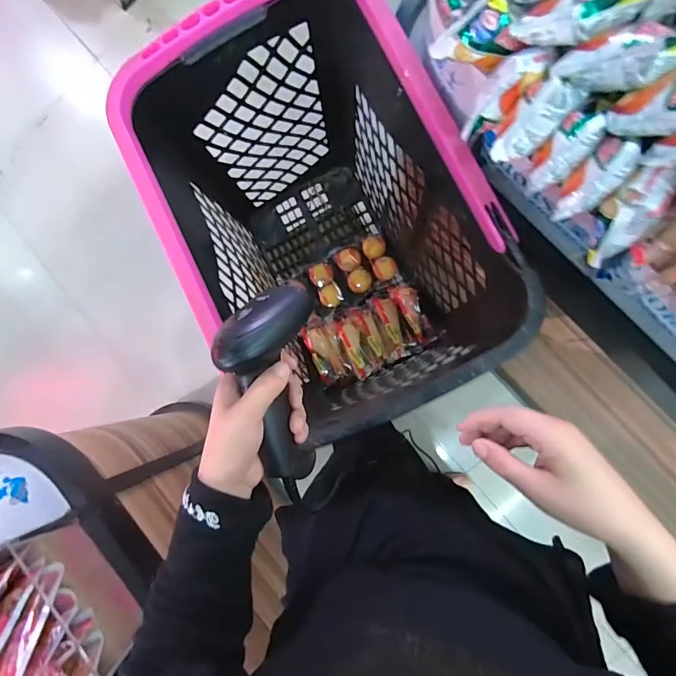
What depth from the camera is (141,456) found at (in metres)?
0.840

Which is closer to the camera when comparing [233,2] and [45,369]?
[233,2]

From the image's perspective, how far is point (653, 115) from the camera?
37.2 centimetres

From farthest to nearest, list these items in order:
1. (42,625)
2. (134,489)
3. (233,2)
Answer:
1. (134,489)
2. (233,2)
3. (42,625)

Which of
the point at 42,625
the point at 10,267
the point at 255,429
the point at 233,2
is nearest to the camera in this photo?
the point at 255,429

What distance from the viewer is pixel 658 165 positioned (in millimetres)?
393

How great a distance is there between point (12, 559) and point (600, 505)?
1.980 feet

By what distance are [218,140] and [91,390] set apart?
1093mm

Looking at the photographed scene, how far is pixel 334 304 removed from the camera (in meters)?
0.936

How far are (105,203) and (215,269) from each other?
121.4 centimetres

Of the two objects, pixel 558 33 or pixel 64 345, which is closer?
pixel 558 33

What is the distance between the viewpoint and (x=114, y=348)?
4.936 ft

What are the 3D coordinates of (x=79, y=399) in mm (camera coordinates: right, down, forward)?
(-901, 216, 1401)

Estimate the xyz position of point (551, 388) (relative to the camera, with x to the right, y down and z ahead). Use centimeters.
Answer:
(46.7, 11.5, 97.3)

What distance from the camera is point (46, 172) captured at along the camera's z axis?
1390 mm

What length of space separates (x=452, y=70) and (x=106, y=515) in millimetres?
733

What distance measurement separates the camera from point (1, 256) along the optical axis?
1411 millimetres

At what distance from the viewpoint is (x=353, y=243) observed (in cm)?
95.7

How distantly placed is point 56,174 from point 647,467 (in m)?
1.850

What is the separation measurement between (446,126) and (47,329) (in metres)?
1.481

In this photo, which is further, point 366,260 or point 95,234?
point 95,234

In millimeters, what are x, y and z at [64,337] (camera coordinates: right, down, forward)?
(-972, 1, 1435)

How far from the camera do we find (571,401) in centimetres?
91.4
